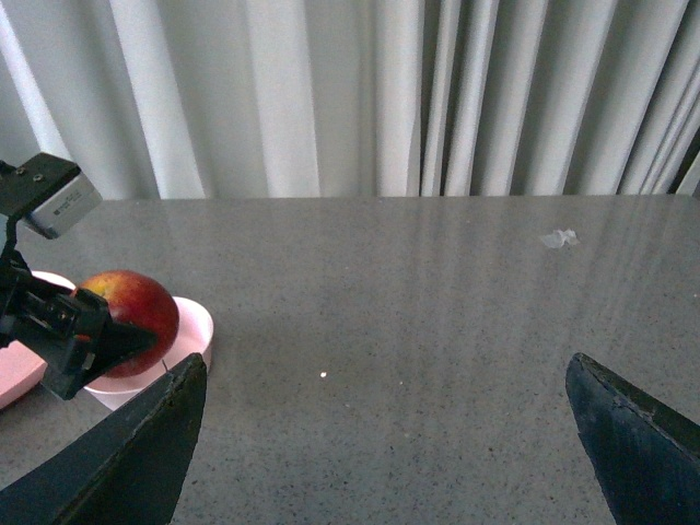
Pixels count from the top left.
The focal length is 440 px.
the apple forward distance from tips along the gripper's pointing direction = 19.4 cm.
forward reach from the jaw tips to the bowl located at <113, 393> = 16.6 cm.
offset from gripper axis to the bowl located at <113, 393> = 19.3 cm to the left, 18.3 cm down.
sideways alignment to the apple = 16.8 cm to the left.
